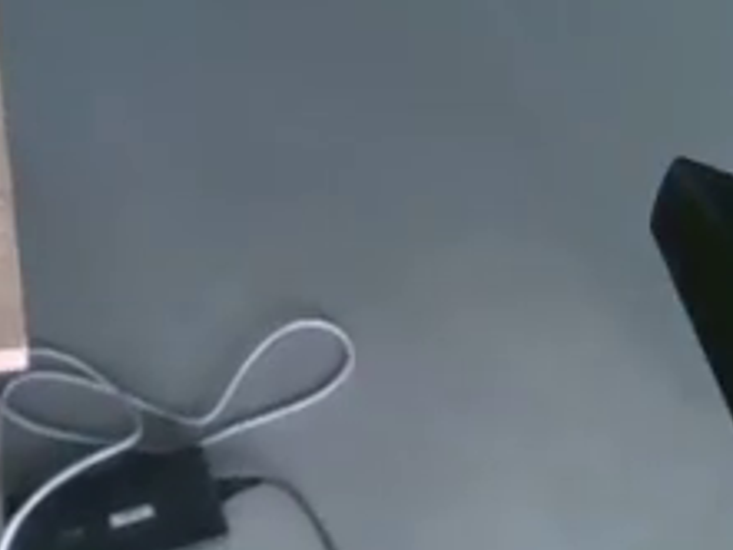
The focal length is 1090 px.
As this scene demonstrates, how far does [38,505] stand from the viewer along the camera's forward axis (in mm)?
993

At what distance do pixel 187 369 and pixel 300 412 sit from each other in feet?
0.412

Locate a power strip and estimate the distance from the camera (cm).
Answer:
(117, 518), 101.6 cm

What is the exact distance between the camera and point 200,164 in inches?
46.39

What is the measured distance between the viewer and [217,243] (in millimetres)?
1163

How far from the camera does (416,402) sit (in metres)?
1.186

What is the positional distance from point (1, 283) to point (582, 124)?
3.529 ft

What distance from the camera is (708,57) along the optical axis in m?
1.448

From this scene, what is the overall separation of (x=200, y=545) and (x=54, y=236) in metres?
0.352

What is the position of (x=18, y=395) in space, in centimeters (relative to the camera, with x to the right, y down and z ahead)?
(-34.3, 12.1, 102.8)

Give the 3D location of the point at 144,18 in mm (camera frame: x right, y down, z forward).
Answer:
(-252, -292, 1198)

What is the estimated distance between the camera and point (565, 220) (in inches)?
51.21

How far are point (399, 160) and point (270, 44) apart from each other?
19.8 cm

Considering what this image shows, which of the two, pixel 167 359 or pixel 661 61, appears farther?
pixel 661 61

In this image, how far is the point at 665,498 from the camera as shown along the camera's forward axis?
1.251 meters

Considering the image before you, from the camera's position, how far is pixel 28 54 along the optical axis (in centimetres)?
115.3
